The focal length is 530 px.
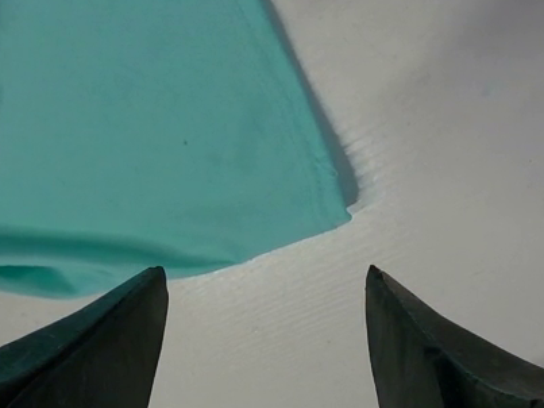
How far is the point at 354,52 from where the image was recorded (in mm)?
230

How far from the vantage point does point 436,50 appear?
222 mm

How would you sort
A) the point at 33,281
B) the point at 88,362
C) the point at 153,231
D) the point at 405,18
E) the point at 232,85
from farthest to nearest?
the point at 33,281
the point at 153,231
the point at 232,85
the point at 405,18
the point at 88,362

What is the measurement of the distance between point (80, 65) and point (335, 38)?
125 millimetres

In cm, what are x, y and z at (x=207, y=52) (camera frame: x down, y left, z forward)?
(-6.9, 3.0, 24.5)

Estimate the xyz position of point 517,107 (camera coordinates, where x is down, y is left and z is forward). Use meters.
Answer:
(-0.041, -0.105, 0.225)

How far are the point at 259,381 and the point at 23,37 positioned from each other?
0.23 m

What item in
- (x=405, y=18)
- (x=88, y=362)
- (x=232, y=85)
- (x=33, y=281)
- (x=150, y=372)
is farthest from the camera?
(x=33, y=281)

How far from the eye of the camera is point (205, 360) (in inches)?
13.10

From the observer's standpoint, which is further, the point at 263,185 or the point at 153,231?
the point at 153,231

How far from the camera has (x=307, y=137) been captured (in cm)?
25.1

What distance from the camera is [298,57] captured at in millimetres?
236

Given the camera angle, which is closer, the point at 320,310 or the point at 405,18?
the point at 405,18

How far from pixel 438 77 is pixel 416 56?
0.01 metres

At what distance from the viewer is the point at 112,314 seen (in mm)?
107

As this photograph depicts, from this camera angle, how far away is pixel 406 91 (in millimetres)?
233

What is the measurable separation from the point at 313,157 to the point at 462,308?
4.44 inches

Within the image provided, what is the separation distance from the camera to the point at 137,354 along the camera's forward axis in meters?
0.12

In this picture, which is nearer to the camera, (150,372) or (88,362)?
(88,362)

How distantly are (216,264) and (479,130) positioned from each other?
0.15 meters

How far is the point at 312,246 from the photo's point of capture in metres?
0.28

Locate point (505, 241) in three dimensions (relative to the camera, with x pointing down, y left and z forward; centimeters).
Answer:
(1.8, -11.2, 25.2)
